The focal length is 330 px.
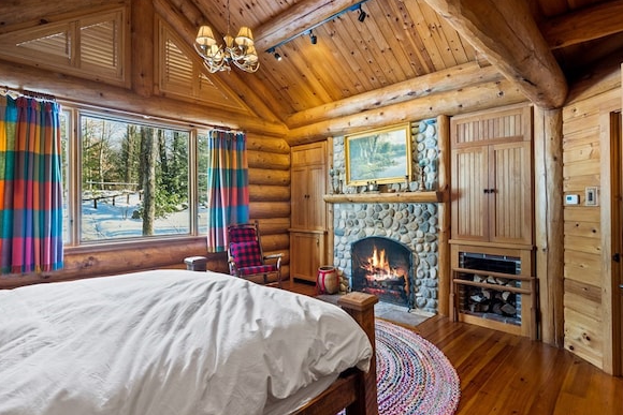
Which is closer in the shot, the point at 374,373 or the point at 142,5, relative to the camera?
the point at 374,373

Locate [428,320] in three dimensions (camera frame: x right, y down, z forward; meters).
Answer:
(1.31, 1.26, 3.67)

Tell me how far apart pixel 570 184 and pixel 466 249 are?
1.15 meters

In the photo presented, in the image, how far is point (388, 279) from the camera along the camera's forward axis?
4.36 m

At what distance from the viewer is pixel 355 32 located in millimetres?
3780

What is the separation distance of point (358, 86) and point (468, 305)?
3047 mm

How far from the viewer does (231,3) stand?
4.11 metres

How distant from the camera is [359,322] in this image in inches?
64.2

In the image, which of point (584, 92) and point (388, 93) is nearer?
point (584, 92)

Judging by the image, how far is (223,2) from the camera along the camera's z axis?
4.15m

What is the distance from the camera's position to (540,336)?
10.2 ft

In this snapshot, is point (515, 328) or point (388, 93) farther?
point (388, 93)

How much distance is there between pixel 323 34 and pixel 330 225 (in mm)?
2581

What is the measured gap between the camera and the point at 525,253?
3204 mm

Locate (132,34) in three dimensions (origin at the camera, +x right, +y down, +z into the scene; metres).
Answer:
(-2.12, -2.05, 3.94)

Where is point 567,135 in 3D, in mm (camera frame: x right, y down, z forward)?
(2293, -644, 2912)

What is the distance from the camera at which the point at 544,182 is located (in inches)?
120

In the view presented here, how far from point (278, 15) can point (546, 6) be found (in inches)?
111

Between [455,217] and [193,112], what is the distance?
356cm

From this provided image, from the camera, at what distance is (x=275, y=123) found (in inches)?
210

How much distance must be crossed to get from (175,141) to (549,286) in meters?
4.55

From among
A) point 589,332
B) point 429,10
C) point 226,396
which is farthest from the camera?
point 429,10

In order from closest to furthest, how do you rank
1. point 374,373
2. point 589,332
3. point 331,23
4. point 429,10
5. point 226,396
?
point 226,396 → point 374,373 → point 589,332 → point 429,10 → point 331,23
